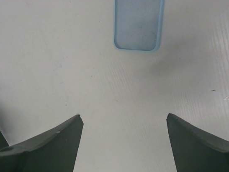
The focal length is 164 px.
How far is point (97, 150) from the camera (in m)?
0.374
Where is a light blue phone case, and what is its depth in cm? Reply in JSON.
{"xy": [138, 24], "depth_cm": 25.3}
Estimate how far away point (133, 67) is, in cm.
27.7
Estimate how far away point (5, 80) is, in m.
0.436
